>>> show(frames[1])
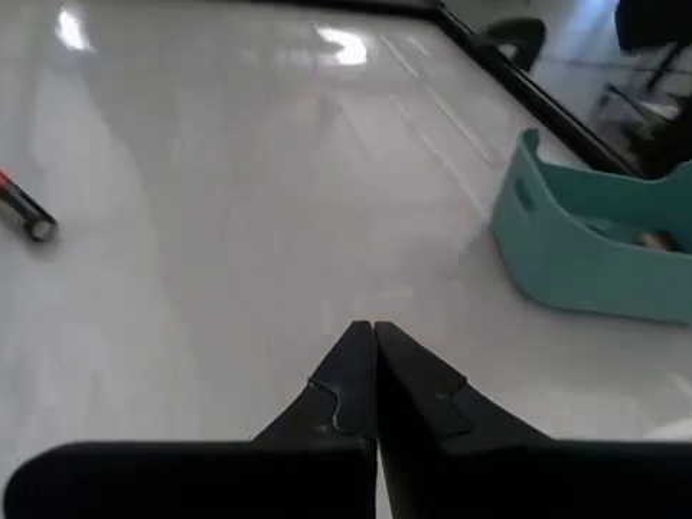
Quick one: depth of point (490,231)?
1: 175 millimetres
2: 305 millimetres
2: 305 millimetres
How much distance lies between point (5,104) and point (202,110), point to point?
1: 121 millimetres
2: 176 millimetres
1: 121 millimetres
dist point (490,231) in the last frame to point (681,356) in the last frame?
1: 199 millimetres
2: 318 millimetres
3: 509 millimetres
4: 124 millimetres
4: 124 millimetres
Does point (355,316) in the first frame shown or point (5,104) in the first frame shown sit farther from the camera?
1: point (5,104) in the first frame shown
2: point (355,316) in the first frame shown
1: point (5,104) in the first frame shown
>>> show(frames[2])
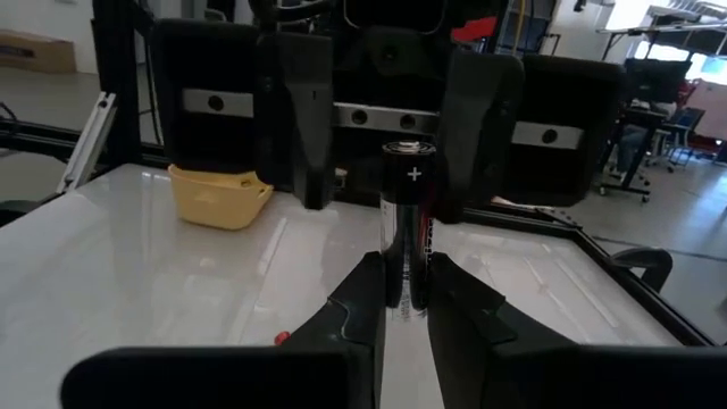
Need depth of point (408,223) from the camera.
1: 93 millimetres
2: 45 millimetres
1: 93 millimetres
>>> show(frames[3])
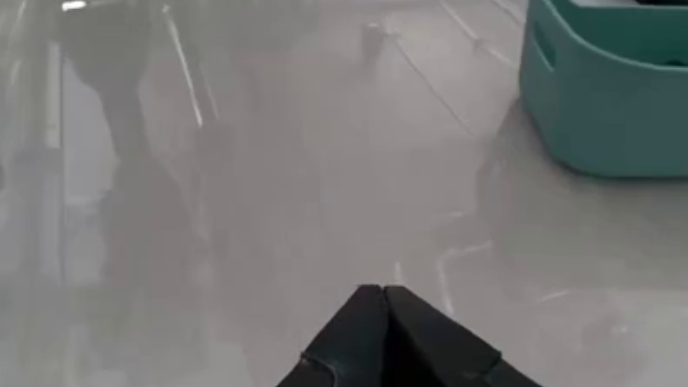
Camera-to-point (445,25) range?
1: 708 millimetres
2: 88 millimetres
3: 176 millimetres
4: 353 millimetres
4: 353 millimetres
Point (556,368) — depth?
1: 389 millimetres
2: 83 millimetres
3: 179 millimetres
3: 179 millimetres
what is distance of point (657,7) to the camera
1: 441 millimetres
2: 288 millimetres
2: 288 millimetres
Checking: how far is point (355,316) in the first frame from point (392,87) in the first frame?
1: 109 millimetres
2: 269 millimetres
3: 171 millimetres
2: 269 millimetres
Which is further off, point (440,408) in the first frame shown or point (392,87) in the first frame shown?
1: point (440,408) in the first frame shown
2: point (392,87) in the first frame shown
2: point (392,87) in the first frame shown
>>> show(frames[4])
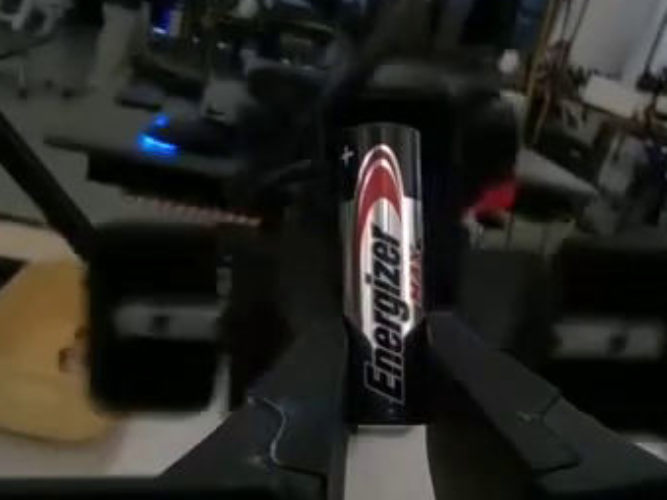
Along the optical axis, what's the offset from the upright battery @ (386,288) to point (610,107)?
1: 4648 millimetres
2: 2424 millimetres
1: 4648 millimetres
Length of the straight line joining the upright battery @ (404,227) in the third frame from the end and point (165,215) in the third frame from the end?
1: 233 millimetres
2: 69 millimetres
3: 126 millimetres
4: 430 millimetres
4: 430 millimetres
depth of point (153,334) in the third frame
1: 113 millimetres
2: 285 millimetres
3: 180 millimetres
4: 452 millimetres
3: 180 millimetres
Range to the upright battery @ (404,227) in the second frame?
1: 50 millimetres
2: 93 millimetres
2: 93 millimetres
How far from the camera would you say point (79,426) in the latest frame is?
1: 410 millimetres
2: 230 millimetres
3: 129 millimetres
1: 410 millimetres
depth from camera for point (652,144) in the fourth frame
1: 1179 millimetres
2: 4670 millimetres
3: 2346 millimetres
2: 4670 millimetres
